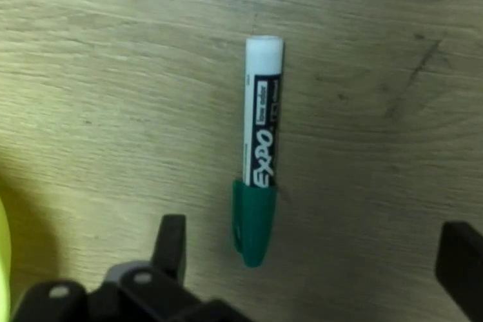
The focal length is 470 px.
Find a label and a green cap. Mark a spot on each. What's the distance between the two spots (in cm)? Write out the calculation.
Label: pixel (266, 82), depth ≈ 23.4 cm
Green cap: pixel (254, 200), depth ≈ 26.2 cm
Offset across the image ≈ 5.9 cm
Depth offset = 26.2 − 23.4 = 2.8 cm
Distance = √(offset across the image² + depth offset²) = √(5.9² + 2.8²) = 6.5 cm
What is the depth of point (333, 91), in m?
0.246
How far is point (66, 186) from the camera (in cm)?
28.7
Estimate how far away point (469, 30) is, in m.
0.227
